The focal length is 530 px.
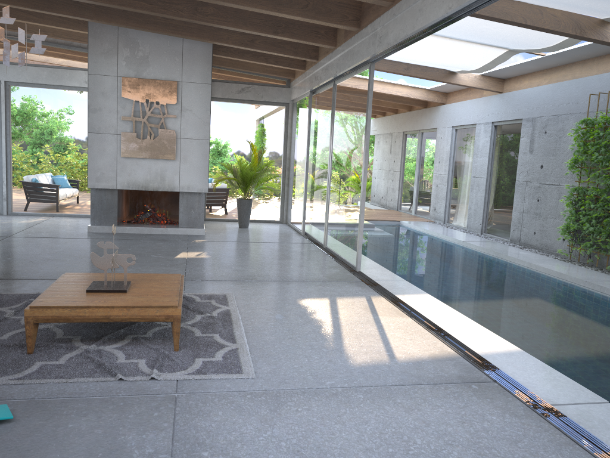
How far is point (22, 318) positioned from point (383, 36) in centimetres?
461

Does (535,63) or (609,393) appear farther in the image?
(535,63)

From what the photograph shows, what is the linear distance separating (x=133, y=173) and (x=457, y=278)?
569cm

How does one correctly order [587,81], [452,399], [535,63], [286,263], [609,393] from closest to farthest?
[452,399]
[609,393]
[286,263]
[587,81]
[535,63]

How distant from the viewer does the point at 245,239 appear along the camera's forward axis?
9.38 meters

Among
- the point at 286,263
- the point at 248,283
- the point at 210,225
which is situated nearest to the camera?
the point at 248,283

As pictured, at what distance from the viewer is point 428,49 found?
915 centimetres

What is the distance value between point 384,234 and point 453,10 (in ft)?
24.7

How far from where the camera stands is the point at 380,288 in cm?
619

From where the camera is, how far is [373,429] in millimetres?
2910

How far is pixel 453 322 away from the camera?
501cm

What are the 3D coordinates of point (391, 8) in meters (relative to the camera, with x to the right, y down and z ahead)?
(0.93, -2.36, 5.65)

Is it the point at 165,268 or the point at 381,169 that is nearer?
the point at 165,268

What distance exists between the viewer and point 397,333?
4.61 m

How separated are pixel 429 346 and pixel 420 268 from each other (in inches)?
145

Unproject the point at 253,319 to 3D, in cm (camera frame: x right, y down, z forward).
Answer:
(-46, 82, 476)

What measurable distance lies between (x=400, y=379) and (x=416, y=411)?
459mm

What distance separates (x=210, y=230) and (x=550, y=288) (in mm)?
6081

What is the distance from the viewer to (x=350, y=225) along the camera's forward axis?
294 inches

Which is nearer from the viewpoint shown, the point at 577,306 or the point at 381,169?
the point at 577,306

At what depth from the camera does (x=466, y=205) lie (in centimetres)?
1264

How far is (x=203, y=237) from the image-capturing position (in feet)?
30.6

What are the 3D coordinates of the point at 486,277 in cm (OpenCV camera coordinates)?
(259, 69, 751)
